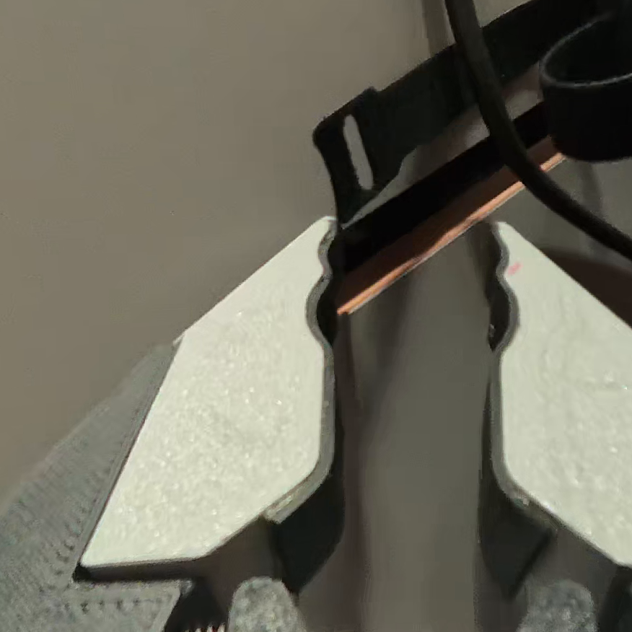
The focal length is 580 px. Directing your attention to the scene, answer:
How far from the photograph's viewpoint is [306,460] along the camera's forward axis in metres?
0.077

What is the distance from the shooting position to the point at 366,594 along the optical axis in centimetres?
17.8

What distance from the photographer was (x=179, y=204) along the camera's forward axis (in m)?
0.144

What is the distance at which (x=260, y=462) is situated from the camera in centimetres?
7.8

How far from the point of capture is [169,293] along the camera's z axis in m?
0.146

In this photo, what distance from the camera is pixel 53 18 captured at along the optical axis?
5.11 inches

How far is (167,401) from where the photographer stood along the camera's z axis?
0.089 metres

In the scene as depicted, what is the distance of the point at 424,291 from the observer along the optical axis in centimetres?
17.2
